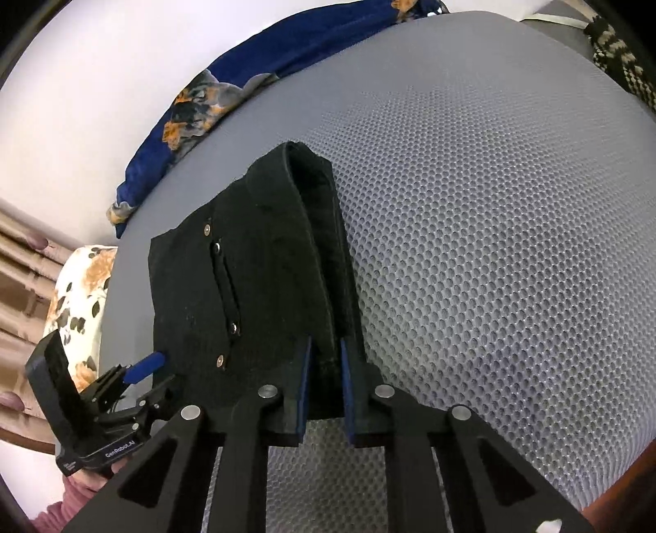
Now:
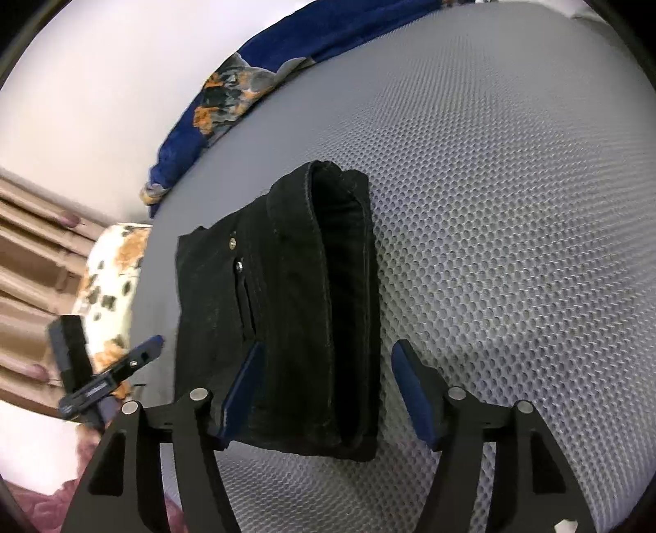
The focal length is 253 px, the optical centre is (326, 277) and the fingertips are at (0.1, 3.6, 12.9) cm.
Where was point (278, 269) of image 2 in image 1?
[261, 239]
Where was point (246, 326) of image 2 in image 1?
[228, 306]
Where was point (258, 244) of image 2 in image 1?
[238, 221]
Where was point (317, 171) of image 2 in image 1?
[292, 149]
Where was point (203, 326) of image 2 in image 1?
[181, 324]
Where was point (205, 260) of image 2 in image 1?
[179, 253]
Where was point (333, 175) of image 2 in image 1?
[305, 154]
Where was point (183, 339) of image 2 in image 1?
[159, 342]
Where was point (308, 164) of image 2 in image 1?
[283, 144]
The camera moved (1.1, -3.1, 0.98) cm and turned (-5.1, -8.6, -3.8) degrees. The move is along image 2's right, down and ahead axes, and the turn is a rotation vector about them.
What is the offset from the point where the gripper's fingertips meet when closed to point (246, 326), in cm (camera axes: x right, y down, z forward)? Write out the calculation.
Match in image 1: (228, 306)
Lens distortion: small
Corrected for the turn = (228, 306) rotated by (5.1, 8.6, 3.8) degrees = (269, 278)
Disparity in y = 278 − 326 = -48 px
Pixels from centre = 278 − 277 = 1 px
Depth = (focal length × move down − pixels from centre × move ahead) ÷ disparity = (253 × (-3.1) − 1 × 0.98) ÷ (-48) = (-784.3 − 0.98) ÷ (-48) = -785.28 ÷ (-48) = 16.4 cm
Right of the camera ≈ -5.5 cm
Down from the camera ≈ 3.3 cm
From the fingertips = (right, down, depth) − fingertips = (-5.5, 3.3, 16.4) − (0.1, 3.6, 12.9) = (-5.6, -0.3, 3.5) cm
Would closing now pinch that exact spot? no
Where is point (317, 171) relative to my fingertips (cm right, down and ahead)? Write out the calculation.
Match in image 1: (292, 149)
Lens distortion: too large to triangulate
Depth ≈ 13.4 cm
Right of the camera ≈ -0.5 cm
Down from the camera ≈ -6.0 cm
From the fingertips = (right, down, depth) − fingertips = (-0.5, -6.0, 13.4) − (0.1, 3.6, 12.9) = (-0.6, -9.6, 0.5) cm
Would closing now pinch that exact spot? no
